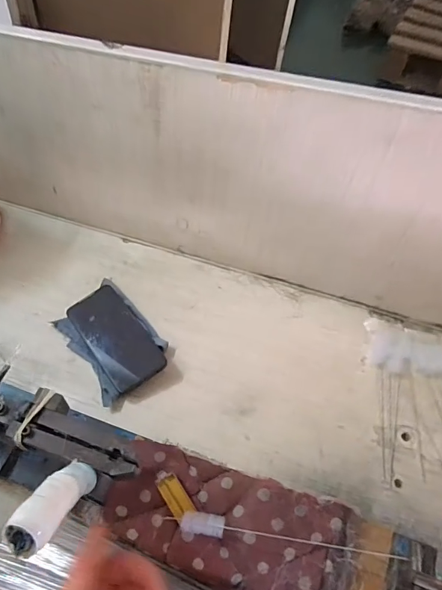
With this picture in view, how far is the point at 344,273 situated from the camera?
627 mm

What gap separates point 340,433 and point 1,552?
1.417 feet

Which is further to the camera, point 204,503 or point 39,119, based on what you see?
point 39,119

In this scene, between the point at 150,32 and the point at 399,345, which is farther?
the point at 150,32

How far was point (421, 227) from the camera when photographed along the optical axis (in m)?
0.53

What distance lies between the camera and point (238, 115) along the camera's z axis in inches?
19.48

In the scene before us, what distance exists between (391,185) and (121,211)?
38.0 centimetres

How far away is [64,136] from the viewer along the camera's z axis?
1.994ft

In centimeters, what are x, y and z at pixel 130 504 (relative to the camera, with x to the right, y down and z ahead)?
(-9.4, 22.0, 39.2)

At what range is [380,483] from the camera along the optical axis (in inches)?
19.27

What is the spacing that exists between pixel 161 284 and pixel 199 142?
0.20m

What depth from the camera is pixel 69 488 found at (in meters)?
0.24

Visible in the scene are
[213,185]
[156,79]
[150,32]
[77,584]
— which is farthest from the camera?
[150,32]

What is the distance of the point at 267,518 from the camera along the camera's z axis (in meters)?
0.39

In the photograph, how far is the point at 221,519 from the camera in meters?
0.37

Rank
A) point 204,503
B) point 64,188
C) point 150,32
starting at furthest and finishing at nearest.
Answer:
point 150,32 > point 64,188 > point 204,503

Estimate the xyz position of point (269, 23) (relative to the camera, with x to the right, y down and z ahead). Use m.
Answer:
(0.204, -1.251, 2.227)

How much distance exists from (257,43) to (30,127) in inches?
77.73

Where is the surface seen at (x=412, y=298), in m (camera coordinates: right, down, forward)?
(0.258, 0.011, 0.608)

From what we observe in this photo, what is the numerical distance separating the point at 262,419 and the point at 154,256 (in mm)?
315

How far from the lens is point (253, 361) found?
0.57 meters

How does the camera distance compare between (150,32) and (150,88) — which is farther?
(150,32)

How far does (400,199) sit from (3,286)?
21.56 inches
